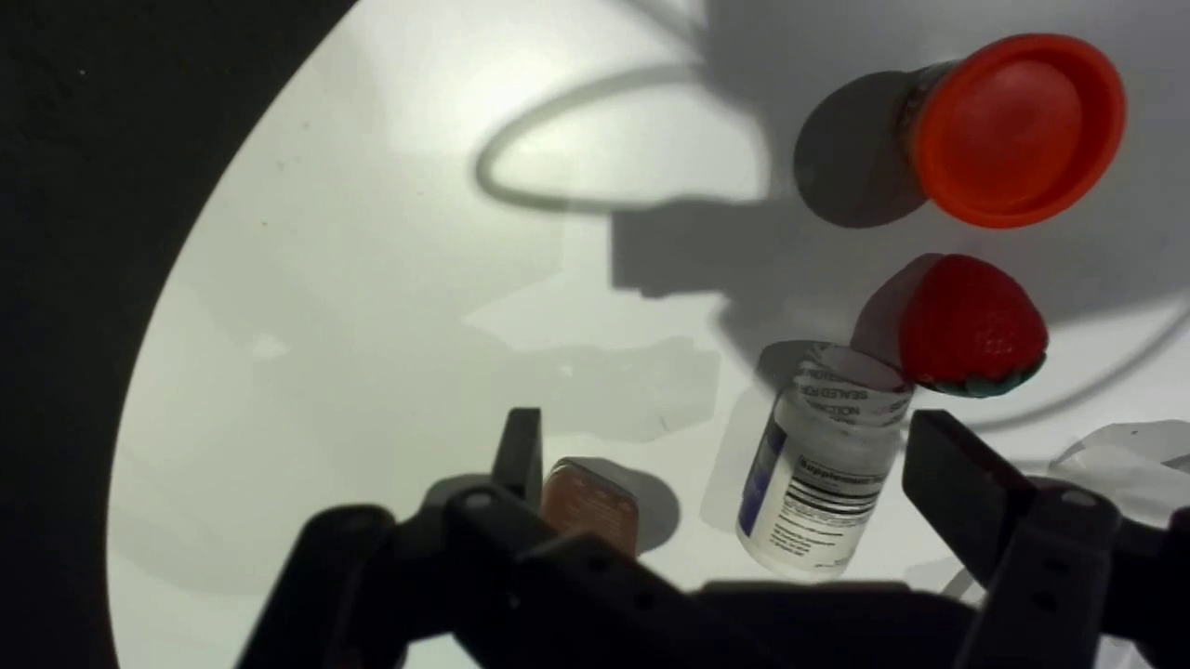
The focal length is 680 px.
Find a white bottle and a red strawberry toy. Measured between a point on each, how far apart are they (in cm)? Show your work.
White bottle: at (832, 439), depth ≈ 23.8 cm
Red strawberry toy: at (972, 326), depth ≈ 22.5 cm
Gap across the image ≈ 5.7 cm
Depth gap = 23.8 − 22.5 = 1.3 cm
Total distance = √(gap across the image² + depth gap²) = √(5.7² + 1.3²) = 5.8 cm
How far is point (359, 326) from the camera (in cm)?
28.6
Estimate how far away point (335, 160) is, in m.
0.26
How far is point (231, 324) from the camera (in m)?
0.29
